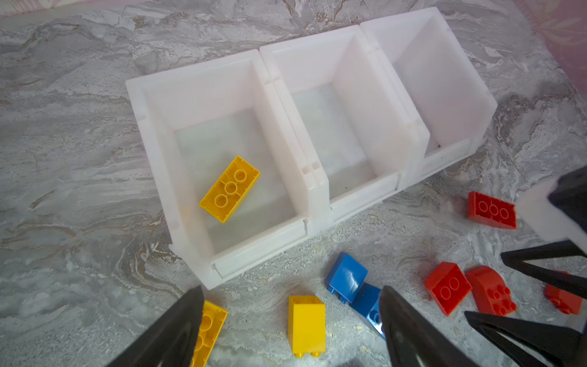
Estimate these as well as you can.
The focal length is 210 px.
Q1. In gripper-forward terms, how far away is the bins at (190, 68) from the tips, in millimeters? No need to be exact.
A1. 148

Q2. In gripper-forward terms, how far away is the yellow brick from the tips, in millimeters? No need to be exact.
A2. 135

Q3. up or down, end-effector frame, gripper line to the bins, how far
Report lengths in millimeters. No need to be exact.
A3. 89 up

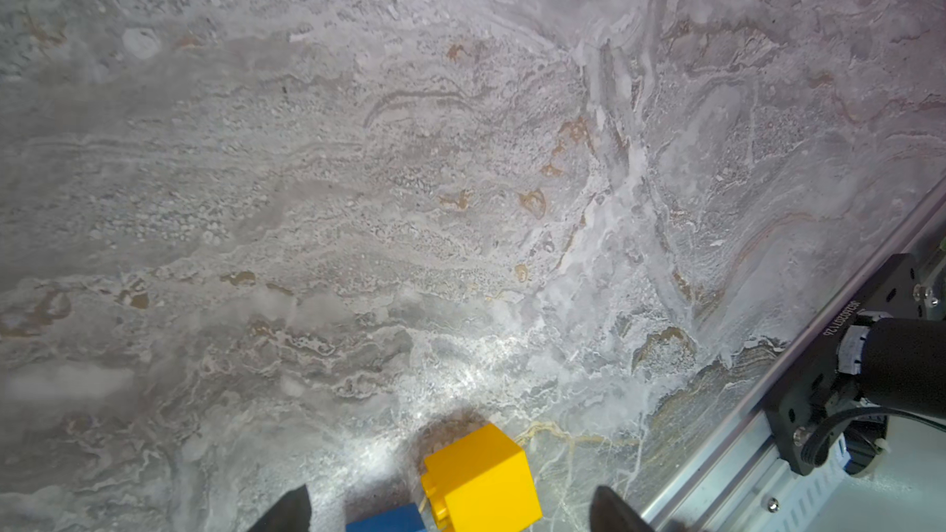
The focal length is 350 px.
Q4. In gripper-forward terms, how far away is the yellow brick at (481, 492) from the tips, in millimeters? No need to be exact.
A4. 36

